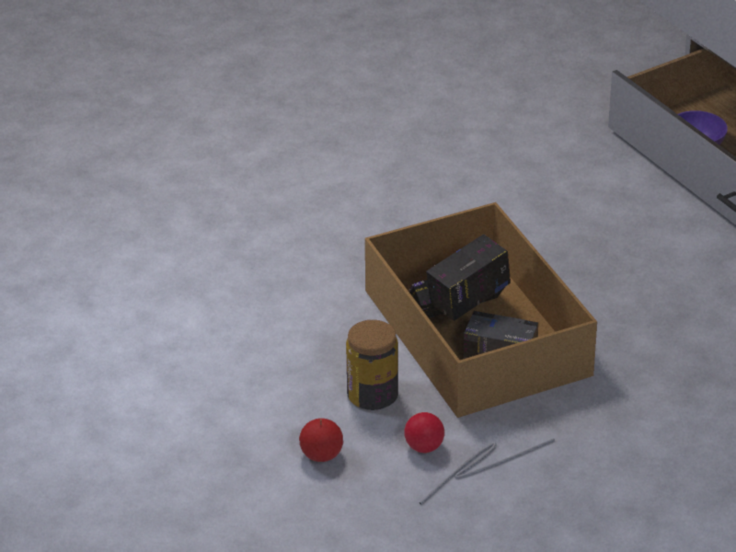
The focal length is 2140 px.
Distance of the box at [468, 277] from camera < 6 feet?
nope

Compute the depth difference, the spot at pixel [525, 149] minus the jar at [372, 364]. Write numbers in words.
two feet

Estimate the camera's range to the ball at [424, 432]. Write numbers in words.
eleven feet

